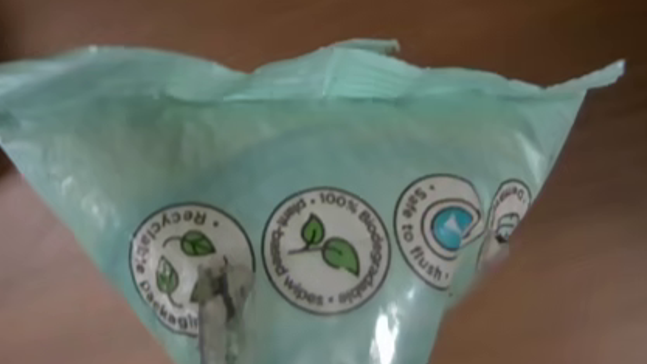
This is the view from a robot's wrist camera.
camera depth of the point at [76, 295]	0.271 metres.
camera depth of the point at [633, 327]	0.260 metres.
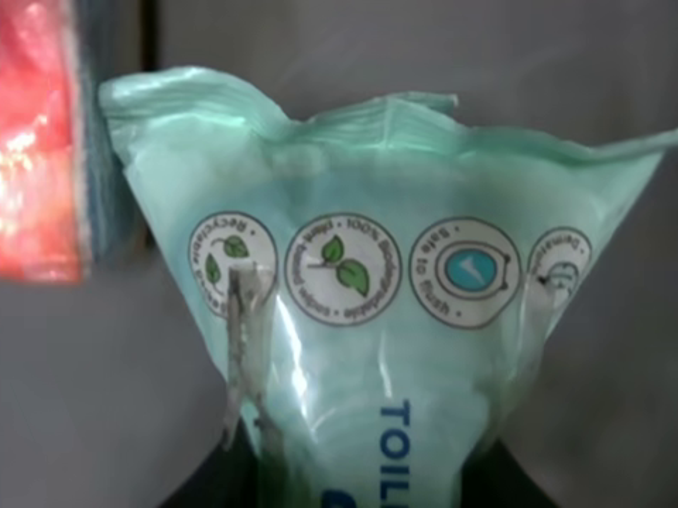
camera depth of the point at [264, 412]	0.073 metres.
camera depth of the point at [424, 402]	0.069 metres.
